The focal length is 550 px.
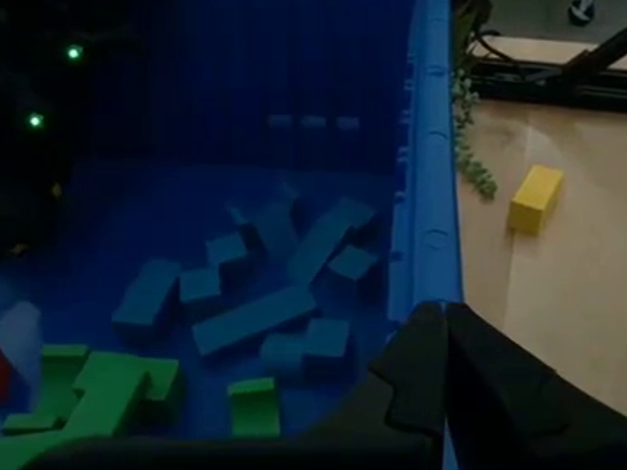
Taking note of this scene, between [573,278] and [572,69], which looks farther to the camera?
[572,69]

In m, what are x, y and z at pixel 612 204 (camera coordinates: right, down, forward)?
(0.282, -0.029, 0.479)

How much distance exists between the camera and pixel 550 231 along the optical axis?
463 mm

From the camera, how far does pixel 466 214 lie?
492 mm

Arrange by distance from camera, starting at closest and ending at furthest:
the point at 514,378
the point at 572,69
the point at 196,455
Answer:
the point at 196,455 → the point at 514,378 → the point at 572,69

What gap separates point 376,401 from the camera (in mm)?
66

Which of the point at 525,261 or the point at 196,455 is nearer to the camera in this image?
the point at 196,455

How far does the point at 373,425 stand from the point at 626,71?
700mm

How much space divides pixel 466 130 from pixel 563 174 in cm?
13.5

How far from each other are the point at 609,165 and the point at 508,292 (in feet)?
0.704

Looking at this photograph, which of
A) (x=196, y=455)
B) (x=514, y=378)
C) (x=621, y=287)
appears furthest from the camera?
(x=621, y=287)

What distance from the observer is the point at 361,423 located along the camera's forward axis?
0.061 m

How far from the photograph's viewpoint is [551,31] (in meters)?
2.367

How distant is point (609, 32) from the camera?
2298 millimetres

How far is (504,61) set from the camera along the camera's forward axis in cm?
65.4

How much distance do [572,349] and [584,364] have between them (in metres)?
0.014

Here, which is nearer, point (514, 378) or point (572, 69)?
point (514, 378)

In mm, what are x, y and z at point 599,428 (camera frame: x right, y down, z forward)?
(32, 22, 56)

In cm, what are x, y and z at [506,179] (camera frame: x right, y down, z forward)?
(19.3, -5.6, 52.5)

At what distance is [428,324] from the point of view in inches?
3.65

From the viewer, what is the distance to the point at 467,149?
0.549 m

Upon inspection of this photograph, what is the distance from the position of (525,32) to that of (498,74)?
79.84 inches
